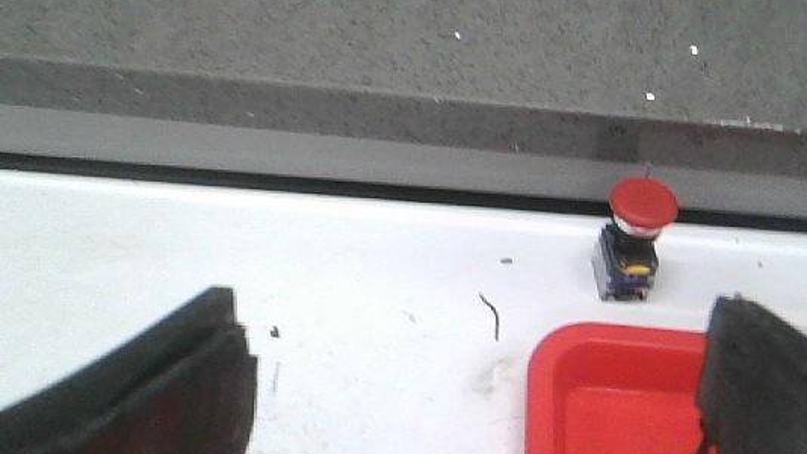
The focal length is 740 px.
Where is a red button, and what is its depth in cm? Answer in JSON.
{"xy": [643, 202], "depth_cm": 42.1}
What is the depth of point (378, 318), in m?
0.441
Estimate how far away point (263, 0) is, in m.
0.516
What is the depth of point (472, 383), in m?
0.413
